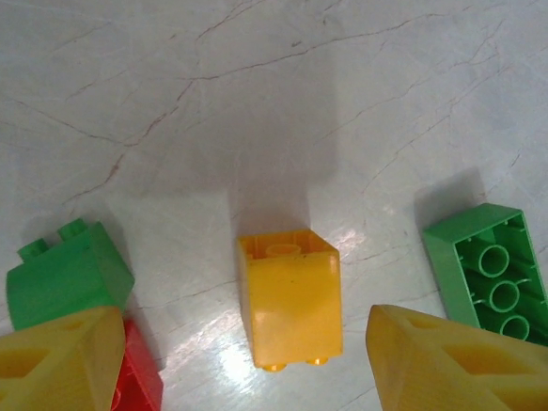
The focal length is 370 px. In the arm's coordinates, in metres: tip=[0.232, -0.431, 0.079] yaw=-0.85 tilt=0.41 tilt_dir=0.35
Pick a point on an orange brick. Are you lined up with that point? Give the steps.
Orange brick: at (290, 299)
Going straight down, the gripper lands at: (221, 262)
Offset right in the image ≈ 0.020 m
Offset up in the image ≈ -0.004 m
Image right, in the arm's axes = (cos(yaw), sin(yaw)) = (cos(-0.85), sin(-0.85)) = (0.660, -0.751)
Image up, in the arm's axes = (-sin(yaw), cos(yaw)) = (0.751, 0.660)
Move = offset right × image right + offset up × image up = 0.020 × (0.660, -0.751) + (-0.004) × (0.751, 0.660) = (0.010, -0.018) m
Target = tip + move = (0.232, -0.431) + (0.010, -0.018) = (0.242, -0.449) m
Length of the move = √(0.010² + (-0.018)²) = 0.021 m
Lined up (within 0.02 m)? 0.021 ≥ 0.02, so no
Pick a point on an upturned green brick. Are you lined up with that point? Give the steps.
Upturned green brick: at (486, 270)
Going straight down, the gripper lands at: (221, 262)
Offset right in the image ≈ 0.104 m
Offset up in the image ≈ -0.003 m
Image right, in the arm's axes = (cos(yaw), sin(yaw)) = (cos(-0.85), sin(-0.85)) = (0.660, -0.751)
Image up, in the arm's axes = (-sin(yaw), cos(yaw)) = (0.751, 0.660)
Move = offset right × image right + offset up × image up = 0.104 × (0.660, -0.751) + (-0.003) × (0.751, 0.660) = (0.066, -0.080) m
Target = tip + move = (0.232, -0.431) + (0.066, -0.080) = (0.298, -0.511) m
Length of the move = √(0.066² + (-0.080)²) = 0.104 m
Lined up (within 0.02 m)? 0.104 ≥ 0.02, so no
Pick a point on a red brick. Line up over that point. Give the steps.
Red brick: at (138, 386)
Going straight down, the gripper lands at: (221, 262)
Offset right in the image ≈ -0.032 m
Offset up in the image ≈ -0.038 m
Image right, in the arm's axes = (cos(yaw), sin(yaw)) = (cos(-0.85), sin(-0.85)) = (0.660, -0.751)
Image up, in the arm's axes = (-sin(yaw), cos(yaw)) = (0.751, 0.660)
Move = offset right × image right + offset up × image up = -0.032 × (0.660, -0.751) + (-0.038) × (0.751, 0.660) = (-0.050, -0.001) m
Target = tip + move = (0.232, -0.431) + (-0.050, -0.001) = (0.182, -0.432) m
Length of the move = √((-0.050)² + (-0.001)²) = 0.050 m
Lined up to begin with (within 0.02 m)? 0.050 ≥ 0.02, so no
